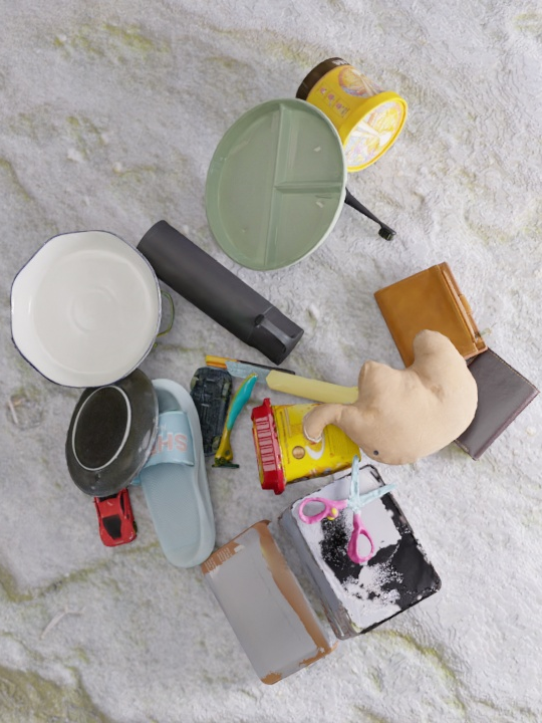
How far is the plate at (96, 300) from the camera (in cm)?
120.2
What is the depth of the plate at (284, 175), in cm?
122.3
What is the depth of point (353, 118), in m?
1.177
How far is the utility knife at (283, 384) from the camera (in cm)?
120.3
